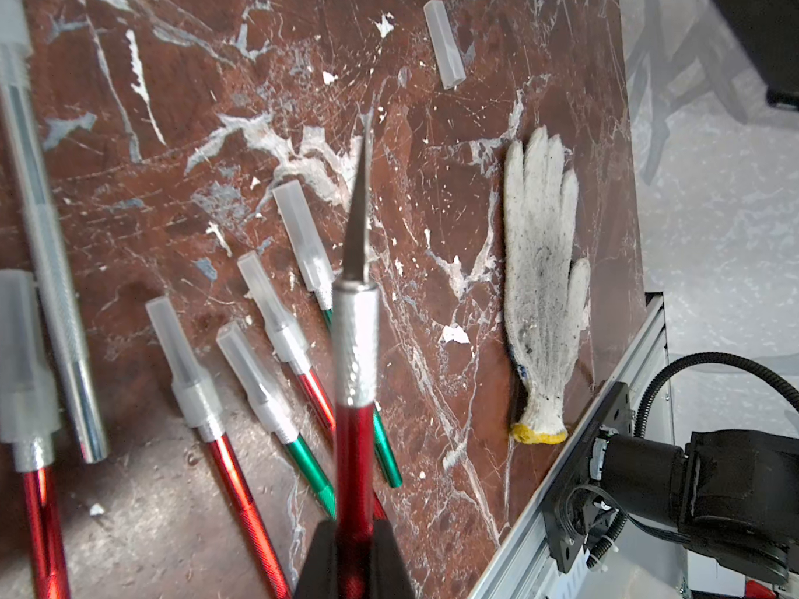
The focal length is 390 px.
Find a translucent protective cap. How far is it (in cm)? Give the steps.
Pixel: (267, 400)
Edge pixels: (225, 324), (290, 442)
Size in pixels = sqrt((290 - 225)^2 + (442 - 324)^2) = 135 px
True size ≈ 5.0 cm
Distance = focal length * true size / size in pixels = 390 * 5.0 / 135 = 14.4 cm
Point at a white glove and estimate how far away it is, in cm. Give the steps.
Pixel: (547, 288)
Edge pixels: (546, 132), (546, 442)
Size in pixels = 442 - 132 = 310 px
True size ≈ 22.0 cm
Distance = focal length * true size / size in pixels = 390 * 22.0 / 310 = 27.7 cm
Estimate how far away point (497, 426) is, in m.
0.269
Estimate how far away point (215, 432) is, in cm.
13.2
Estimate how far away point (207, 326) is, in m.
0.139
